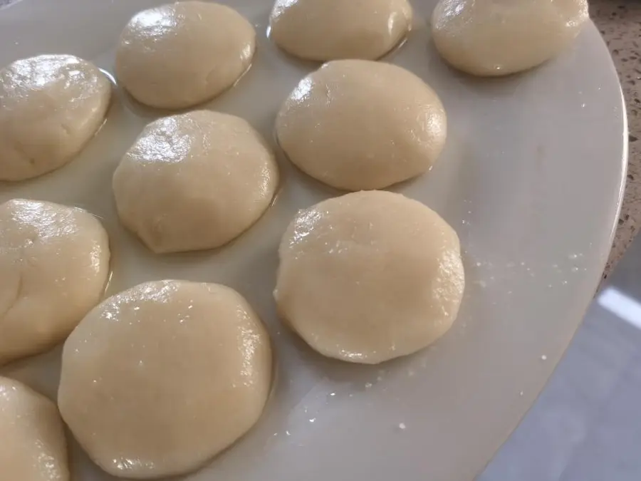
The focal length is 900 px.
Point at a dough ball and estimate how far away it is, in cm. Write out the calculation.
Pixel: (369, 276)
Opposite edges: (277, 279), (462, 273)
Span in pixels = √((462 − 277)² + (279 − 273)²) = 185 px
Actual span ≈ 6.0 cm
Distance from the camera = focal length × actual span ÷ span in pixels = 900 × 6.0 ÷ 185 = 29.2 cm
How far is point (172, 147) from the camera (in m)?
0.327
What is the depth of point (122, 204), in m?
0.326
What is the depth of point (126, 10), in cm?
38.3
